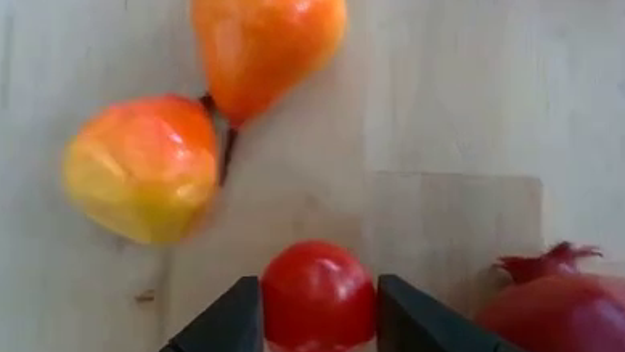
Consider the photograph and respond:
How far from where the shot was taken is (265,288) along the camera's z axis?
104 millimetres

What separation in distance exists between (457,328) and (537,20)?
8.8 centimetres

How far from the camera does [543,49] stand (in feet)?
0.44

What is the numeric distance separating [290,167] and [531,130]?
0.192 ft

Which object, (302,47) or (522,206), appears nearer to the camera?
(302,47)

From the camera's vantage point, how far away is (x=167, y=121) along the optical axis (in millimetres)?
100

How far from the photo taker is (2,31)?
121mm

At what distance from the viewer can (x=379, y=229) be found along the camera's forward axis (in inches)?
4.84

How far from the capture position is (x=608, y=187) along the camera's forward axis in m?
0.13

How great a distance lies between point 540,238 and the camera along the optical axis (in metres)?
0.13

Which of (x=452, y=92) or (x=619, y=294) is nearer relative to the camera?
(x=619, y=294)

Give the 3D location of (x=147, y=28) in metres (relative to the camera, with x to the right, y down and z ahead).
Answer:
(-0.039, -0.035, 0.124)

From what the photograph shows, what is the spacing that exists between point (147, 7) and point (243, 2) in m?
0.04

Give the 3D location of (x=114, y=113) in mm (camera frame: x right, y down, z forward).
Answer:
(-38, -12, 98)

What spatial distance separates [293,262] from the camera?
0.10 m

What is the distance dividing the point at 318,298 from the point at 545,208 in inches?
2.45

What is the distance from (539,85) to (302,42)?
0.06 metres

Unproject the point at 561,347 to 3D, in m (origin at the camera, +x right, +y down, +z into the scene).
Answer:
(0.042, 0.029, 0.088)

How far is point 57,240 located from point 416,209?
0.08 meters

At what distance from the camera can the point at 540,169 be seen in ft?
0.42

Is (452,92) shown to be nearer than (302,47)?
No
